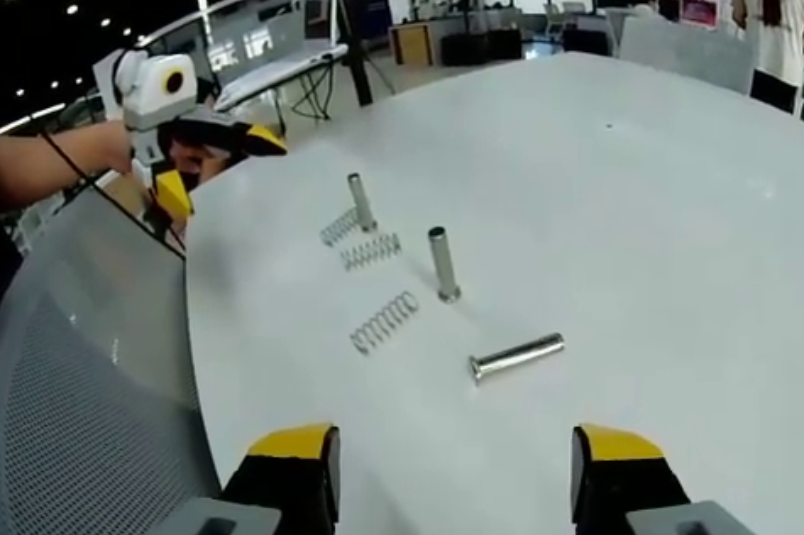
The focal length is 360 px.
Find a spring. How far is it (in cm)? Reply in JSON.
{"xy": [400, 307], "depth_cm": 26.1}
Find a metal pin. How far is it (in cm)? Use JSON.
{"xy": [550, 344], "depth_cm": 21.2}
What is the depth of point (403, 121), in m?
0.588
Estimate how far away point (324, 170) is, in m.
0.480
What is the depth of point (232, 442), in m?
0.190
